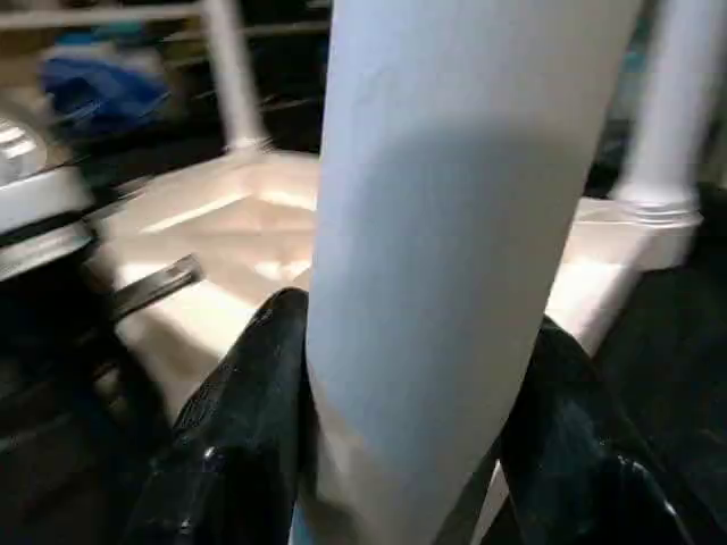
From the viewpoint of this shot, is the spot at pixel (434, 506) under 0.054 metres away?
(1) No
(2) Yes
1
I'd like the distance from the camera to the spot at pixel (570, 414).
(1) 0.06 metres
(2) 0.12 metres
1
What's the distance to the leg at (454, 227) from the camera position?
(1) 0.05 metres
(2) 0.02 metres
1
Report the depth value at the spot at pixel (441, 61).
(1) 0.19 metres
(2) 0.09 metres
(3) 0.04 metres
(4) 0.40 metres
3
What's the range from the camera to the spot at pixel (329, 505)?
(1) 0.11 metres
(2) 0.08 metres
2
